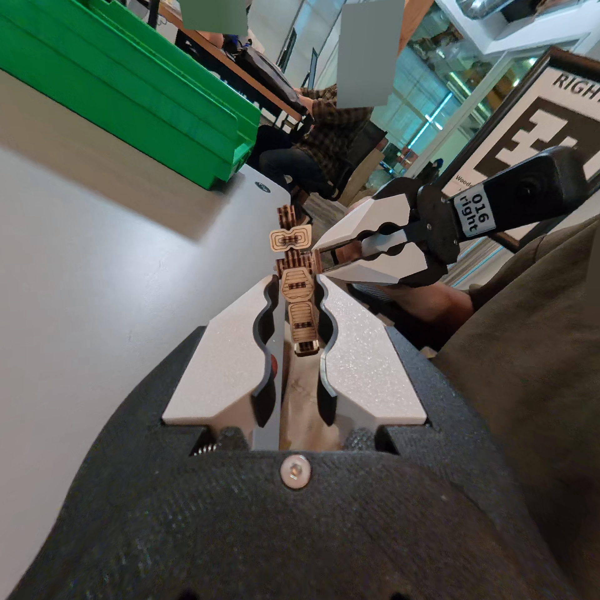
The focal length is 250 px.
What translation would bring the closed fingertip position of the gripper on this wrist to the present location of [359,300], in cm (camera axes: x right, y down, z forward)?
(8.6, 1.5, 21.4)

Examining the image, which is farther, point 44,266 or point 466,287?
point 466,287

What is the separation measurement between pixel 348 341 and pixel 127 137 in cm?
39.2

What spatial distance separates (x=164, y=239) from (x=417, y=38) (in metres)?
6.42

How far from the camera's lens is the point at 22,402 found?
0.377 ft

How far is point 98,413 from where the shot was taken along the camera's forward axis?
0.419ft

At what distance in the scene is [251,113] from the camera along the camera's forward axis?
1.486 ft

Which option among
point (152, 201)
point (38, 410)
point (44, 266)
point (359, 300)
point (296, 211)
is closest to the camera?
point (38, 410)

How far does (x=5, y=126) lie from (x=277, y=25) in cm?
693.6

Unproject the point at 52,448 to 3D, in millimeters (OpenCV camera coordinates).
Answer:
(-109, 66, 111)

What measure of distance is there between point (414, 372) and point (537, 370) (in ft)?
0.62

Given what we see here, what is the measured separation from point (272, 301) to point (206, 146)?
296 millimetres

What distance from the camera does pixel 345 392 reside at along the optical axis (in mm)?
70

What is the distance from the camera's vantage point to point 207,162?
1.082ft

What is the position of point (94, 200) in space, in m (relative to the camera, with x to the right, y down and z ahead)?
(-0.183, -0.088, 0.223)

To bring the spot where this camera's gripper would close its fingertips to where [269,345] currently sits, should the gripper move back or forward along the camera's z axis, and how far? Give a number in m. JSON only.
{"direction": "forward", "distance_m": 0.071}

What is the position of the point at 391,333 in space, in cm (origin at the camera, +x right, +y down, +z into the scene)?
(3.3, 1.2, 9.1)

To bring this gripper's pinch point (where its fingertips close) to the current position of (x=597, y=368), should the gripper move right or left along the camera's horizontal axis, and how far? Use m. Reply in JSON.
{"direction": "right", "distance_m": 0.193}

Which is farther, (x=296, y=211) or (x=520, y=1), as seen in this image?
(x=520, y=1)

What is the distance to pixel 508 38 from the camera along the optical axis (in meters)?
2.79

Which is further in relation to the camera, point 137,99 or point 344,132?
point 344,132

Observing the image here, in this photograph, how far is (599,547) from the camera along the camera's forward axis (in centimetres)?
12.2

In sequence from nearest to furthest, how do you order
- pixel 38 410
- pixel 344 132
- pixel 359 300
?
pixel 38 410
pixel 359 300
pixel 344 132

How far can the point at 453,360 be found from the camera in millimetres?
255

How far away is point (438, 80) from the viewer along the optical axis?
467.5 centimetres

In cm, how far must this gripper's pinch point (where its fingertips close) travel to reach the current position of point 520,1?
460.5

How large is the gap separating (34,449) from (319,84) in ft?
21.21
